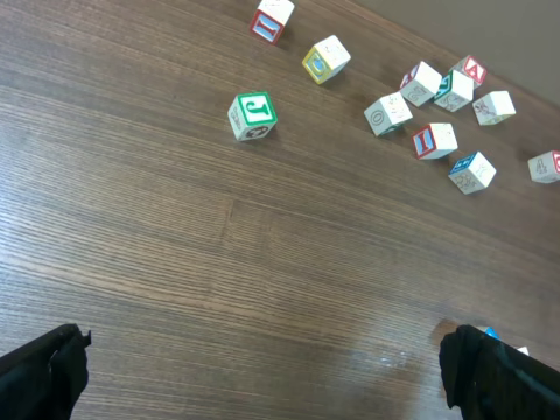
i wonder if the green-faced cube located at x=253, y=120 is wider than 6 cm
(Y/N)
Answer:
N
